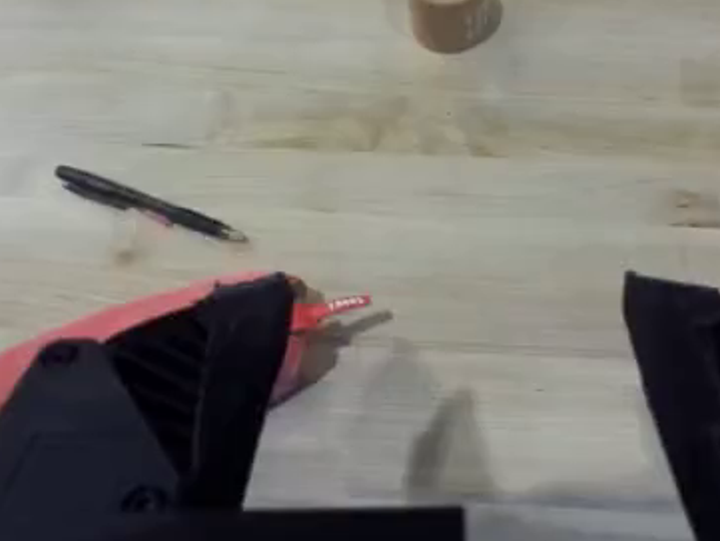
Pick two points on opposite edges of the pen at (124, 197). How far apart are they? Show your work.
True size ≈ 14.2 cm
Edge pixels: (56, 175), (245, 238)
Size in the image = √((245 − 56)² + (238 − 175)²) = 199 px
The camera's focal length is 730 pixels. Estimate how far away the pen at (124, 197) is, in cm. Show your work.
Depth = focal length × true size ÷ size in the image = 730 × 14.2 ÷ 199 = 52.1 cm
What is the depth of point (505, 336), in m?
0.465
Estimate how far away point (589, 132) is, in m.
0.511
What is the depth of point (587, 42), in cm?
53.6
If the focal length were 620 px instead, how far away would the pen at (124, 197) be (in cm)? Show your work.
Depth = focal length × true size ÷ size in the image = 620 × 14.2 ÷ 199 = 44.2 cm
